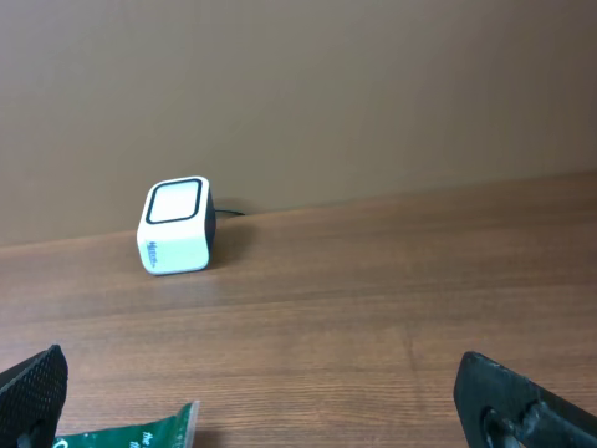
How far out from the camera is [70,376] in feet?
1.186

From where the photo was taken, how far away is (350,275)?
1.488ft

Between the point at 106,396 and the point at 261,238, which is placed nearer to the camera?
the point at 106,396

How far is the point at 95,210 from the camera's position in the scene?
639 mm

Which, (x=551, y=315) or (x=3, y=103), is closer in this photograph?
(x=551, y=315)

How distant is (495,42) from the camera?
20.88 inches

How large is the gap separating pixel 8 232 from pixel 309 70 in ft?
1.894

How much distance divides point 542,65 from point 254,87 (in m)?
0.374

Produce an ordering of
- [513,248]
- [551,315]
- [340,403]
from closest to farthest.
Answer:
[340,403] < [551,315] < [513,248]

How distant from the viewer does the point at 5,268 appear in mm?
592

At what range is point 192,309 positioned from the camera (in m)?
0.432

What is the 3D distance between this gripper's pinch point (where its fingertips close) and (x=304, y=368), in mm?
260

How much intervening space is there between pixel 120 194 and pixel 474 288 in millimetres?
519

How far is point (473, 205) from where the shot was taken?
1.841 feet

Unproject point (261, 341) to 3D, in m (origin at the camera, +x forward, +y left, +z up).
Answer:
(0.375, 0.035, -0.109)

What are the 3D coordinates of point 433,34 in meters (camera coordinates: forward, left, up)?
(0.525, -0.170, 0.241)

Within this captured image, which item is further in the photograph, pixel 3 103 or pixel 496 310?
pixel 3 103

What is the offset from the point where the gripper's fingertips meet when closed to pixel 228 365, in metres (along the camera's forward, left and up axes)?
(0.259, 0.054, -0.090)

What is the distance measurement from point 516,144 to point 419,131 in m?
0.136

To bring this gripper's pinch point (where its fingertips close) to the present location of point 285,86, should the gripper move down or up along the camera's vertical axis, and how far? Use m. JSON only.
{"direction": "up", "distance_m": 0.223}

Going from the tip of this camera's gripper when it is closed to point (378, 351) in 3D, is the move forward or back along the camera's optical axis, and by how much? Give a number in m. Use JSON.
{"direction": "forward", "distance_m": 0.253}

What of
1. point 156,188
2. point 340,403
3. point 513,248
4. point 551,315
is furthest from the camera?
point 156,188

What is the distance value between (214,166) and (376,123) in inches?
9.58

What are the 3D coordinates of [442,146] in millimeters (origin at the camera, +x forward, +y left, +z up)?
(591, -202, 110)

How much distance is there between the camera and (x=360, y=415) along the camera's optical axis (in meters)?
0.295

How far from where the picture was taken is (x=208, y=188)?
53.8cm

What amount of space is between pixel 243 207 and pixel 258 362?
326 mm
